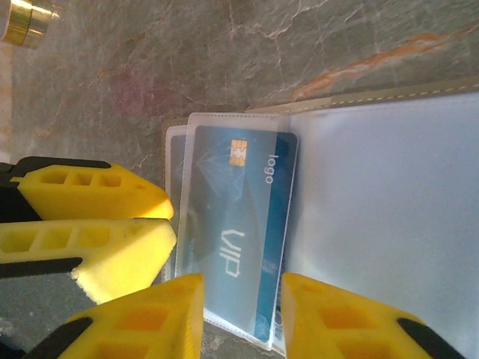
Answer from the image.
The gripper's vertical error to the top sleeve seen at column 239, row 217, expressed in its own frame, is 0.2 centimeters up.
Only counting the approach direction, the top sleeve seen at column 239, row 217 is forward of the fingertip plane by 3.7 centimeters.
